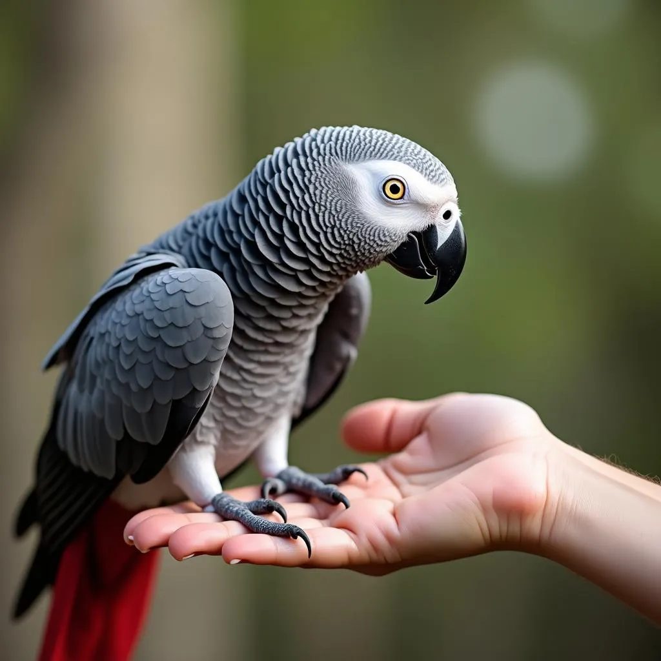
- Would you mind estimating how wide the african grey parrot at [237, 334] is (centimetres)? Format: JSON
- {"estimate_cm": 13.0}
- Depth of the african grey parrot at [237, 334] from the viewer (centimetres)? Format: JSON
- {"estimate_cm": 41.5}
